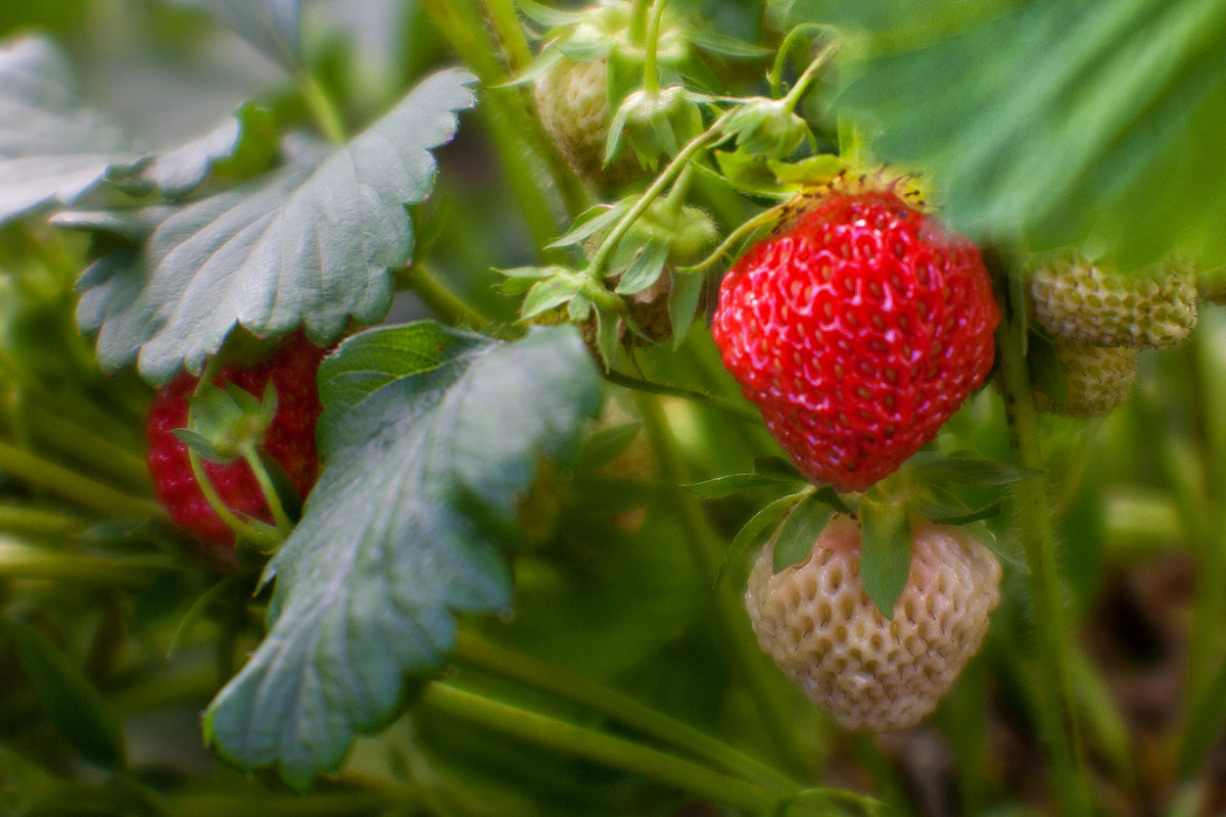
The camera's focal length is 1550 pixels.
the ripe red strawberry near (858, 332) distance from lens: 0.169 meters
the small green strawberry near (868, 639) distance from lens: 0.181 meters
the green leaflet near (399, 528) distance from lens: 0.168 meters
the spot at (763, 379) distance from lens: 0.174 meters
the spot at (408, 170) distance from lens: 0.190 meters
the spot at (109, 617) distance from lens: 0.255 meters
